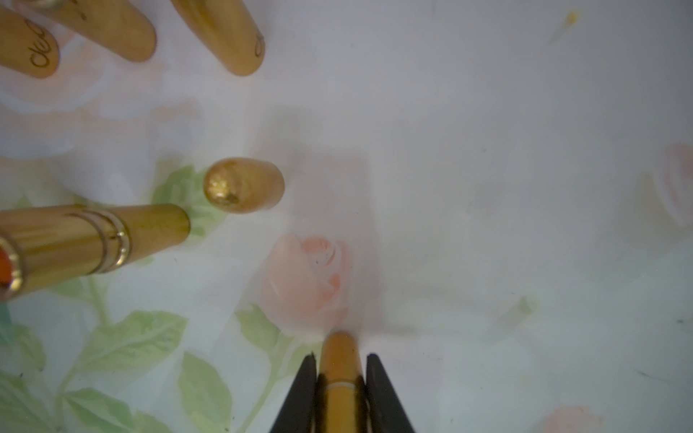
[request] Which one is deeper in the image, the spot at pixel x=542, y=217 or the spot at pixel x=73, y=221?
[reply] The spot at pixel x=542, y=217.
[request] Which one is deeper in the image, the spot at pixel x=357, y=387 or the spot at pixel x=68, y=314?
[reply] The spot at pixel x=68, y=314.
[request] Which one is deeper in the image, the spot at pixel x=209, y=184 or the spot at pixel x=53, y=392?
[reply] The spot at pixel x=53, y=392.
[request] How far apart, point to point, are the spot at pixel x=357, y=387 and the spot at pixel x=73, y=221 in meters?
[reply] 0.098 metres.
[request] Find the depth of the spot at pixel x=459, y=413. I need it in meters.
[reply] 0.126 metres.
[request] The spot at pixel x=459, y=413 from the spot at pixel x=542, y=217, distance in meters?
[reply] 0.100 metres.
